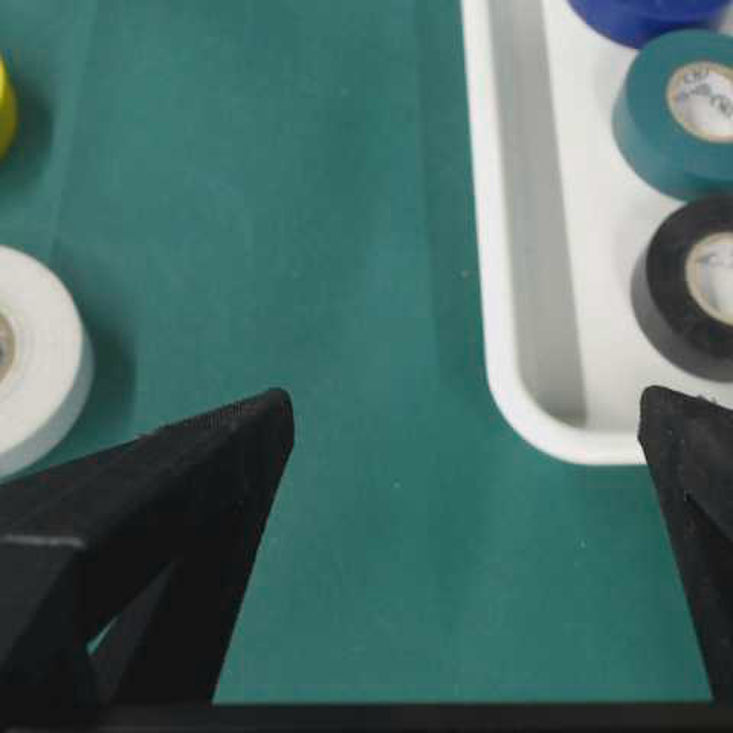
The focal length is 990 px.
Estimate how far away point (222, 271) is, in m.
0.349
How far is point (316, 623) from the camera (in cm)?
30.9
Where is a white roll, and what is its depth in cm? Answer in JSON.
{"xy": [38, 368], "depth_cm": 30.5}
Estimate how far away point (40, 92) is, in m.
0.364
